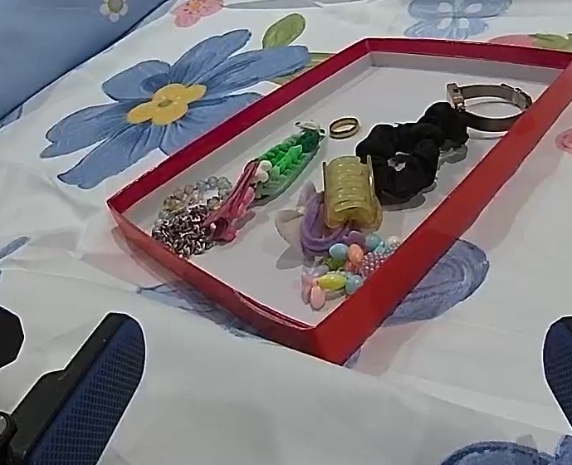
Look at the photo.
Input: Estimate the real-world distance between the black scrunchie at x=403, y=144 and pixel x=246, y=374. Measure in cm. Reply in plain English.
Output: It comes to 18.3 cm.
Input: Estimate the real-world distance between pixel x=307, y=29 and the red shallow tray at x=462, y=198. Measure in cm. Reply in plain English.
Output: It comes to 36.1 cm.
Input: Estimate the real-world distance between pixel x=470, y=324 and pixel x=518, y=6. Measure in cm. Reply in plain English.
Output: It comes to 36.2 cm.
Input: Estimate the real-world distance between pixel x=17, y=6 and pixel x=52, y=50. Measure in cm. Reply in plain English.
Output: It comes to 9.0 cm.
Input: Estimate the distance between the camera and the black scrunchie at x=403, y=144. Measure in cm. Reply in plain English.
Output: Depth: 30.4 cm.
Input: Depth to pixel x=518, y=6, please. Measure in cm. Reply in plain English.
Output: The depth is 41.5 cm.
